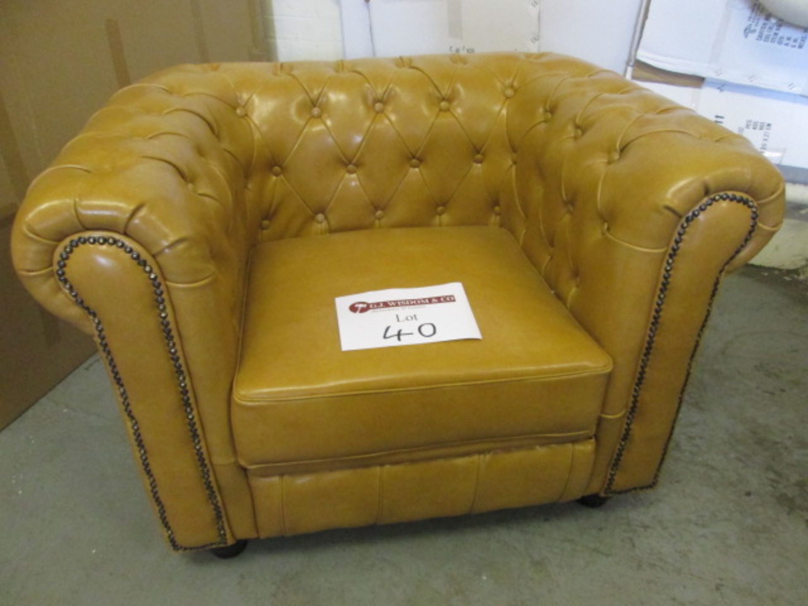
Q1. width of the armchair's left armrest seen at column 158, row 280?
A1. 0.3 m.

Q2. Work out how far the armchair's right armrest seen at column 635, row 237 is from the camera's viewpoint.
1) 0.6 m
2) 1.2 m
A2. 2

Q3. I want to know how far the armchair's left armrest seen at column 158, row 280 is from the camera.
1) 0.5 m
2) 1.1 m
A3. 2

